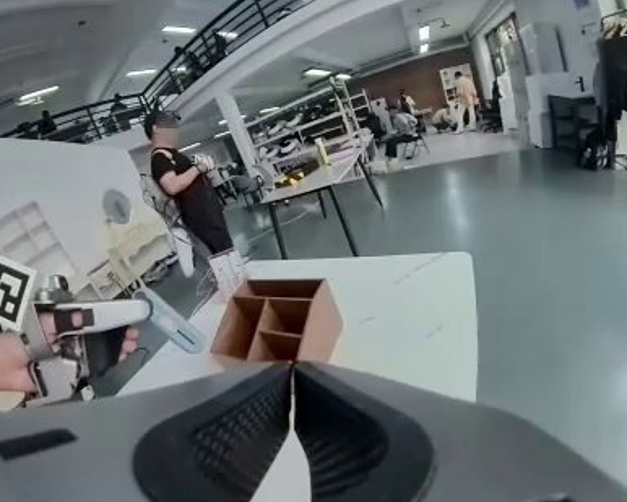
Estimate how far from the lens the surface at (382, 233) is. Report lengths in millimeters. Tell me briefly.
The distance from the camera to the surface at (382, 233) is 2417mm.
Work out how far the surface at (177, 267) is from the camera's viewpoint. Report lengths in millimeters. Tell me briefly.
The depth of the surface at (177, 267) is 3509mm.
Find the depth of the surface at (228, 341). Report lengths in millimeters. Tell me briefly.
Relative to the camera, the surface at (228, 341) sits at a depth of 453mm.
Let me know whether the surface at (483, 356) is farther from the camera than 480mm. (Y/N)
Y
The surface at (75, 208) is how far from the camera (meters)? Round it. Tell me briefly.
The depth of the surface at (75, 208) is 2.63m.
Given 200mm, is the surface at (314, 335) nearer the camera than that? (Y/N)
N
